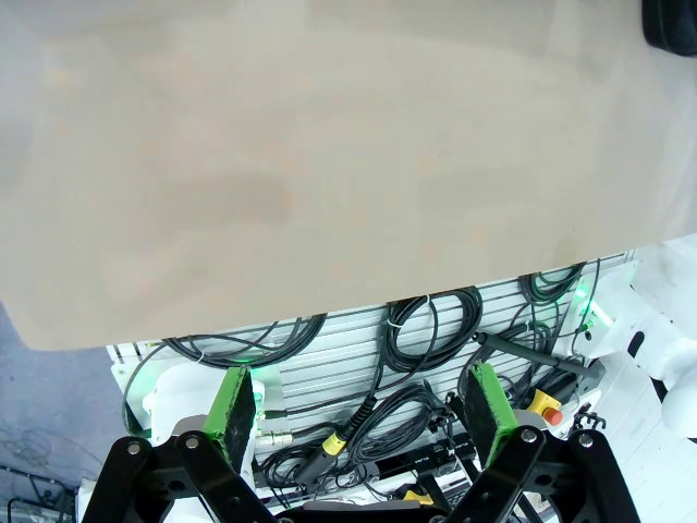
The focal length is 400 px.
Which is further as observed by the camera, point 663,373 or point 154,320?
point 663,373

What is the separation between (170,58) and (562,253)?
1.467 ft

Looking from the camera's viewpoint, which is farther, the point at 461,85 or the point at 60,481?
the point at 60,481

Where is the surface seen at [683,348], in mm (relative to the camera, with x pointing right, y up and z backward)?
(639, -159, -538)

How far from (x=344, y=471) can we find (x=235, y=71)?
0.74 meters

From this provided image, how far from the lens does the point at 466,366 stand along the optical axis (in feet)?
2.35

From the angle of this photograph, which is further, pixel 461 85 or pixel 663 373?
pixel 663 373

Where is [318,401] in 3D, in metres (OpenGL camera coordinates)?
(-0.049, -0.227, -0.626)

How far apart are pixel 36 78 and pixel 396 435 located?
0.79 meters

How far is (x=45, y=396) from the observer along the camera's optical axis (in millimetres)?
1316

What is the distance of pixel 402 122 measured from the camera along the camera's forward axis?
288mm

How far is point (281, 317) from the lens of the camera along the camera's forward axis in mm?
345

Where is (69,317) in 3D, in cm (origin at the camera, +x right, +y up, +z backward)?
(-24.0, -4.6, -27.7)

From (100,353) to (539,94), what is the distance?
161.2cm

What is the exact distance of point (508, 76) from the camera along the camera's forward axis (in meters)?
0.29

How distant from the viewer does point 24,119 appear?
0.636 feet

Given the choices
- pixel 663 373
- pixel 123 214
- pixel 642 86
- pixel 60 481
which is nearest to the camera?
pixel 123 214

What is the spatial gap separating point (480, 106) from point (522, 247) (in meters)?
0.17

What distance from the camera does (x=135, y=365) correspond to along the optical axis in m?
0.48

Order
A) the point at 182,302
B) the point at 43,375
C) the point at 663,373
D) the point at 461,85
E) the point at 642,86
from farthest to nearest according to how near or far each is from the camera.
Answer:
the point at 43,375
the point at 663,373
the point at 642,86
the point at 182,302
the point at 461,85

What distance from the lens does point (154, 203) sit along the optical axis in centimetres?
26.0

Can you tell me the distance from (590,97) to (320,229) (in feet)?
1.02

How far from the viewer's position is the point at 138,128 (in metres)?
0.23
